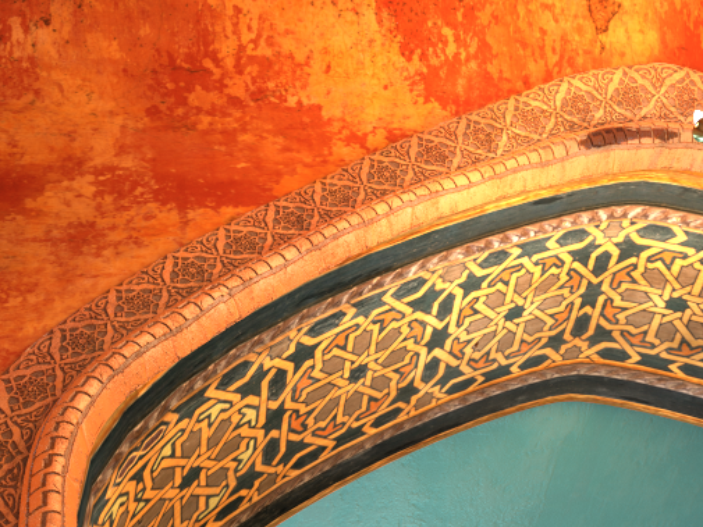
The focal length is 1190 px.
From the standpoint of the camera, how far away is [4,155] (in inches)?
143

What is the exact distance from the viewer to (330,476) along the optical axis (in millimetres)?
4190

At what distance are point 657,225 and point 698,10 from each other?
784 millimetres

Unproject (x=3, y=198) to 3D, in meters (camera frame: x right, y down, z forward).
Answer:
(-0.95, -0.16, 3.49)

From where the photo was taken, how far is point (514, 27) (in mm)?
4163

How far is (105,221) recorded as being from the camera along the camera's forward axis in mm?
3469

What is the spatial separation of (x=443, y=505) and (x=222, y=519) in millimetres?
1622

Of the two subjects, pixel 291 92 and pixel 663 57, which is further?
pixel 663 57

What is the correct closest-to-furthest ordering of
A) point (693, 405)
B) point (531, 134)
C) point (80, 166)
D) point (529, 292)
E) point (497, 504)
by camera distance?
point (80, 166) → point (531, 134) → point (529, 292) → point (693, 405) → point (497, 504)

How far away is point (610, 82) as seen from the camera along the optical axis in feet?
13.4

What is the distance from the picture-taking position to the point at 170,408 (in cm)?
322

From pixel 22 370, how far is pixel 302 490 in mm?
1412

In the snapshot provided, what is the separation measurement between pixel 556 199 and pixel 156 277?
55.6 inches

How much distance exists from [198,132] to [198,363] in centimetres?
87

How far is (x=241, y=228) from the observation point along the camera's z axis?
3489 millimetres

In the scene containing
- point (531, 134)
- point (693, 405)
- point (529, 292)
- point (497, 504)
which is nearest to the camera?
point (531, 134)

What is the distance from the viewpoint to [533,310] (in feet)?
14.2

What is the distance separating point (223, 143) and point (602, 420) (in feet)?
7.02

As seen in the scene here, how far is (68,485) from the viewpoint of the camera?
2.64 metres

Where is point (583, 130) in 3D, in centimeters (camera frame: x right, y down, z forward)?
(76, -44, 397)

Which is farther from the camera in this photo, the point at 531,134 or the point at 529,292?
the point at 529,292

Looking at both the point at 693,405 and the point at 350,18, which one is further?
the point at 693,405

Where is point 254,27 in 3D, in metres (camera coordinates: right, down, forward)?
(-0.31, -0.73, 3.98)
